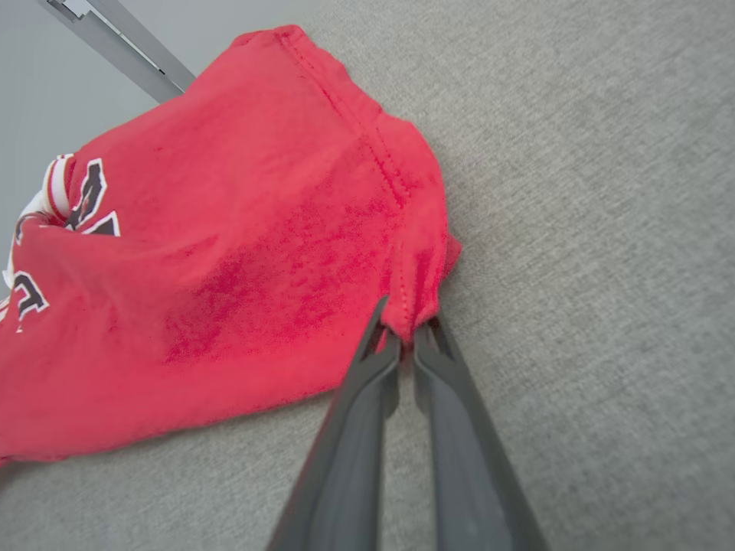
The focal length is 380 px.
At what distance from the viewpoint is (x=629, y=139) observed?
0.099 meters

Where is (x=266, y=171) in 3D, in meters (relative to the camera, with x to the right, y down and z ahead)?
(-0.039, -0.040, 0.148)

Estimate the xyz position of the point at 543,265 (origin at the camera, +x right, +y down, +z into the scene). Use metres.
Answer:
(0.047, -0.003, 0.097)

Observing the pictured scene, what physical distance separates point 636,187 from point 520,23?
95mm

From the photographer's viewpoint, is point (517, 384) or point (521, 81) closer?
point (517, 384)

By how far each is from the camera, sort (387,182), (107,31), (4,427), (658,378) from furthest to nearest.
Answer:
(107,31) > (4,427) > (387,182) > (658,378)

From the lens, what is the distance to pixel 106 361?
0.164 metres

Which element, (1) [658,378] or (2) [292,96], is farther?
(2) [292,96]

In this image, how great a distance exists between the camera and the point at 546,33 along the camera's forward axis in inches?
5.30

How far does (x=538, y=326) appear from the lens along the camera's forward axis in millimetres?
92

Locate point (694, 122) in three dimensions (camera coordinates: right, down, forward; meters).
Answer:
(0.086, -0.040, 0.091)

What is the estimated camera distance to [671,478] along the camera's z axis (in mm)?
69

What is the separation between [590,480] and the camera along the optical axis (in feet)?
0.248

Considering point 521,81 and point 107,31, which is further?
point 107,31

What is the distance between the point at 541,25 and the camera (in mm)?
138

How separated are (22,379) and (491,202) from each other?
0.225 meters

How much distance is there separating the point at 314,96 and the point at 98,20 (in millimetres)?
569

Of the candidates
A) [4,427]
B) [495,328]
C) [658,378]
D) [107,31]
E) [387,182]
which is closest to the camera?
[658,378]

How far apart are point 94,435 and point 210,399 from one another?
6.3 centimetres

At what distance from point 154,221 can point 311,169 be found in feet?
0.305

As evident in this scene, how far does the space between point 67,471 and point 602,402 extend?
0.215 m

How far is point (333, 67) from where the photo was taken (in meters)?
0.195

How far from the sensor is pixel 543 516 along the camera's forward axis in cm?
7.8
